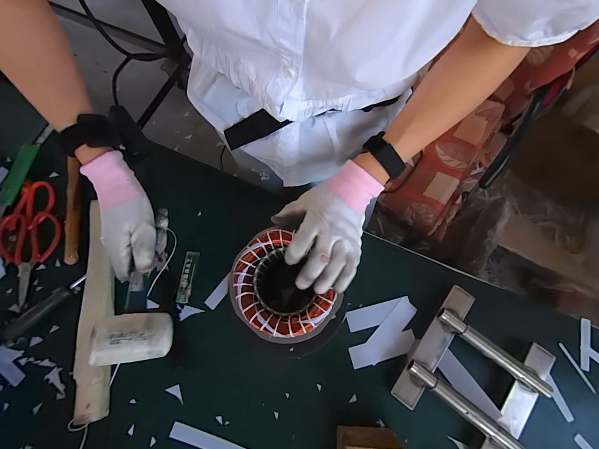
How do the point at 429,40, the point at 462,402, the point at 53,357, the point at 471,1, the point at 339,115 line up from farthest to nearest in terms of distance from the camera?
the point at 53,357 > the point at 462,402 > the point at 339,115 > the point at 429,40 > the point at 471,1

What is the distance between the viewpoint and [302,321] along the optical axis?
1.124 ft

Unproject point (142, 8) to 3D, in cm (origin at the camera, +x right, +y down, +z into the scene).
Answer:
(-84.2, -116.8, 150.7)

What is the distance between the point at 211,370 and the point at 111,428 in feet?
0.504

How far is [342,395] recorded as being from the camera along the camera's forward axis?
447mm

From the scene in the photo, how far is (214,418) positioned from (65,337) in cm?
27.4

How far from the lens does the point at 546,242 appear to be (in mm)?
1132

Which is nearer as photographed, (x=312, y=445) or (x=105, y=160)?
(x=105, y=160)

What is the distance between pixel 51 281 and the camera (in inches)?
19.09

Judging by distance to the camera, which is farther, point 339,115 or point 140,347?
point 339,115

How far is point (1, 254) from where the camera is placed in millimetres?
484

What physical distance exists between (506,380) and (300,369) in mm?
314

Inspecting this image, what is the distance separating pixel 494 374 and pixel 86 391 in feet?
1.970

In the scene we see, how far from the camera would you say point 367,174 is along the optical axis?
1.115 ft

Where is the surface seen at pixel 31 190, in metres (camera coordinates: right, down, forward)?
(-0.480, -0.062, 0.522)

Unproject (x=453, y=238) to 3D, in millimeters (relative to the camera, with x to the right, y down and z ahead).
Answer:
(557, 47, 1003)

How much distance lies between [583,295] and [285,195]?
3.379 ft

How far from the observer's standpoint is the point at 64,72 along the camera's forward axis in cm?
30.0

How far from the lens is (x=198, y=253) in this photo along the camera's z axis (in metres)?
0.506

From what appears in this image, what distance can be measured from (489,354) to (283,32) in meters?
0.505

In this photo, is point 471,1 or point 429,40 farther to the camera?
point 429,40

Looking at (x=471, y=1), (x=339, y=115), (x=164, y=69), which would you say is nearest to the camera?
(x=471, y=1)

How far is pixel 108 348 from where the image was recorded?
11.17 inches
